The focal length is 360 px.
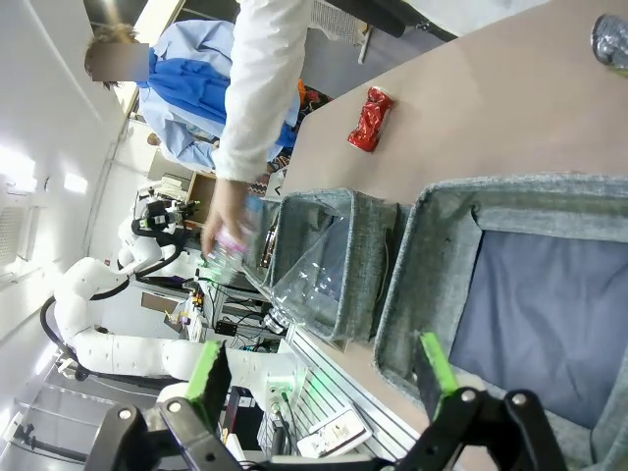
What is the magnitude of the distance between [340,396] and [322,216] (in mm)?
430

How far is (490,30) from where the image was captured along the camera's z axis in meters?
0.423

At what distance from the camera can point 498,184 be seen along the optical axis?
291 mm

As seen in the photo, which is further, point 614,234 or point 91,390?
point 91,390

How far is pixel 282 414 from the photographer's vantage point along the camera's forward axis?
3.132 ft

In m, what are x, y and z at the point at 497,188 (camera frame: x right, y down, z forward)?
(0.172, -0.050, 0.300)

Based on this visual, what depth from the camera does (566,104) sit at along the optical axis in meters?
0.298

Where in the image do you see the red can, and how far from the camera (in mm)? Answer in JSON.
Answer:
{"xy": [370, 118], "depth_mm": 644}

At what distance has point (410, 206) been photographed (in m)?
0.518

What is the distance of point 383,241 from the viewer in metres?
0.487

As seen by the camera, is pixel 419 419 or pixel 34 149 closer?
pixel 419 419

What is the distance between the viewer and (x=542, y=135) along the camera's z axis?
1.072 ft

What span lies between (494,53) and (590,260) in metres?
0.331

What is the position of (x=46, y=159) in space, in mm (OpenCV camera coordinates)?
(-2704, -839, 2776)

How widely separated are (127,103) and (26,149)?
10.466 ft

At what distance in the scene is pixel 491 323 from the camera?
34.0cm

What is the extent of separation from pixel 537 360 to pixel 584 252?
11.0cm

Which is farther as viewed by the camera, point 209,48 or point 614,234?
point 209,48
